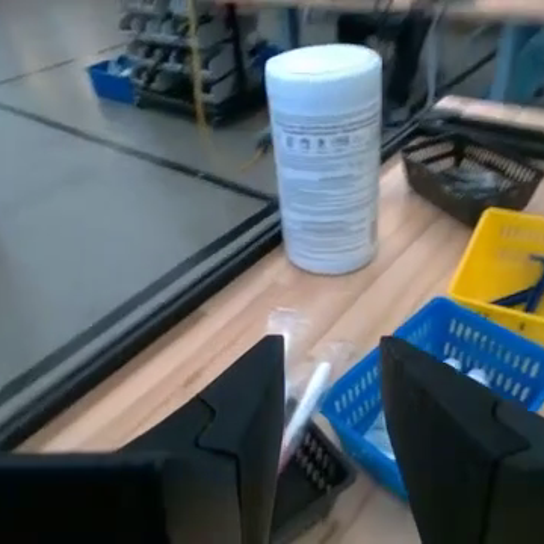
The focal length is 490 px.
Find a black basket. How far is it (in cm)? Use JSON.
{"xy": [445, 159], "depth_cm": 68.0}
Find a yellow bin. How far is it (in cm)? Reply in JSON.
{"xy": [499, 271], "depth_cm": 51.1}
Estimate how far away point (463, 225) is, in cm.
58.7
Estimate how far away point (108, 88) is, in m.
3.53
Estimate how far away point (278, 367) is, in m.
0.09
